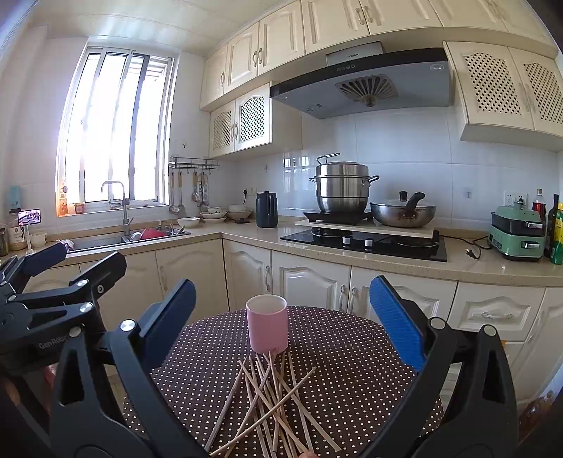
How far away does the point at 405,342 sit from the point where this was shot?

roughly 6.8 centimetres

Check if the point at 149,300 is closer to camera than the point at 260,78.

yep

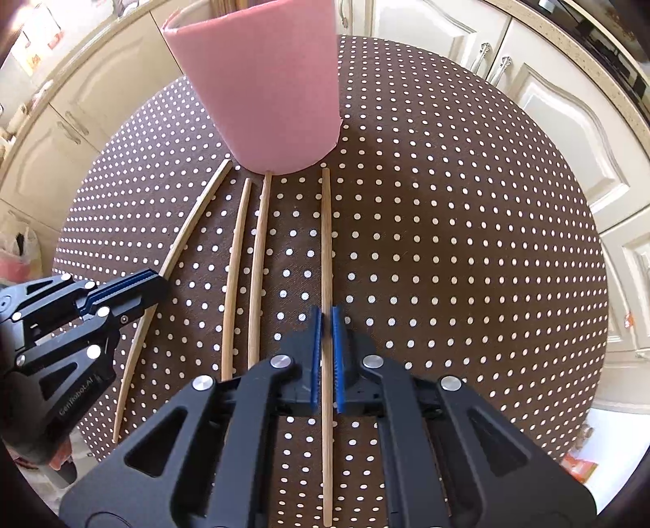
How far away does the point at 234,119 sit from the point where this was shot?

roughly 10.5 centimetres

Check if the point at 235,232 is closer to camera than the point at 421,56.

yep

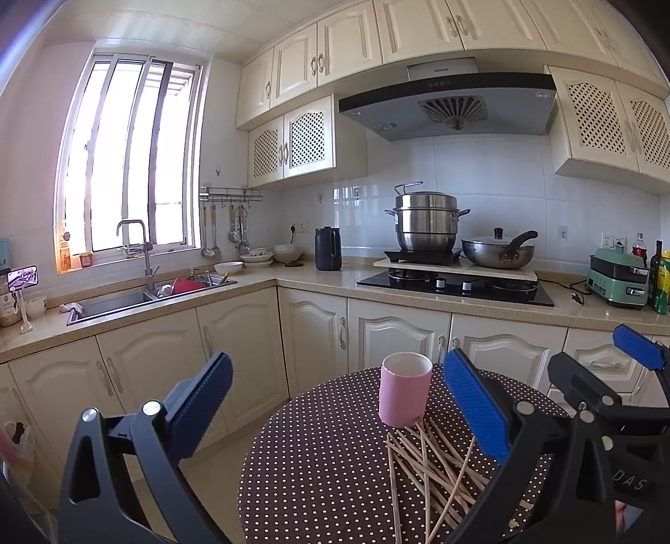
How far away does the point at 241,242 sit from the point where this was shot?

roughly 166.2 centimetres

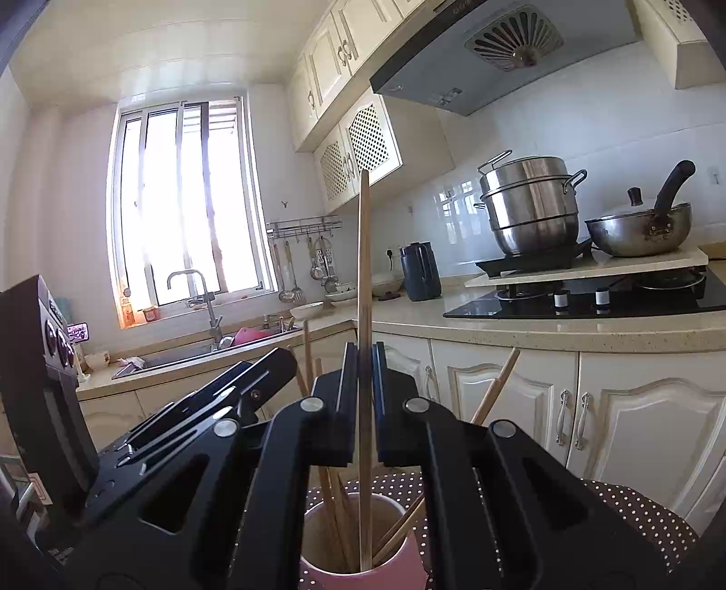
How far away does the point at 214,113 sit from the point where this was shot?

roughly 144.1 centimetres

